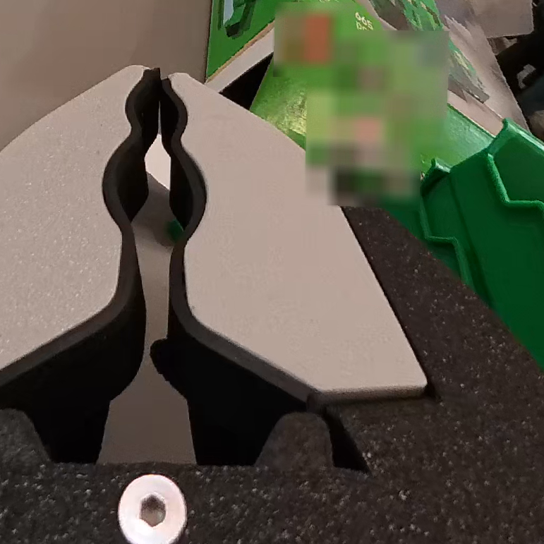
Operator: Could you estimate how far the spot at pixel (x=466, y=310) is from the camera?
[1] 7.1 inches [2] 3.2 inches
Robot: [2] 3.2 inches
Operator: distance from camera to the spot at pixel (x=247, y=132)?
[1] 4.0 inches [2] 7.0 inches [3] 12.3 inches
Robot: [1] 4.0 inches
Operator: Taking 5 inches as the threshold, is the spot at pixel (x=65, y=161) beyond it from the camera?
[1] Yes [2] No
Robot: [2] No
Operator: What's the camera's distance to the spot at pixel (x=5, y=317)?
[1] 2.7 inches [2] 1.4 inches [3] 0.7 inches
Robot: [1] 2.7 inches
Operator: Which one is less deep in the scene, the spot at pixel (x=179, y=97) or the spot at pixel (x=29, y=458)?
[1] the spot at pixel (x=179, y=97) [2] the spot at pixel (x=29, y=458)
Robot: [2] the spot at pixel (x=29, y=458)
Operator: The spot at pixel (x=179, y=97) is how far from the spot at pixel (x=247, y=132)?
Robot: 0.7 inches.
